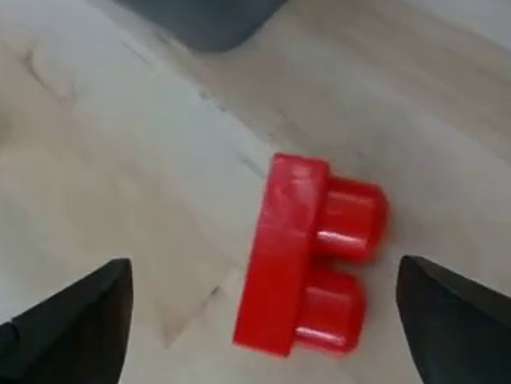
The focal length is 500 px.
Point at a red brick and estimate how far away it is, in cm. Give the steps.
Pixel: (304, 275)
Opposite edges: (295, 343), (333, 175)
Size in the image = √((333 - 295)² + (343 - 175)²) = 172 px
Actual size ≈ 5.4 cm
Depth = focal length · actual size / size in the image = 500 · 5.4 / 172 = 15.7 cm
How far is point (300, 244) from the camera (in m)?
0.152
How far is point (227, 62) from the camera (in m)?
0.205
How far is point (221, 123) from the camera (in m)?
0.203
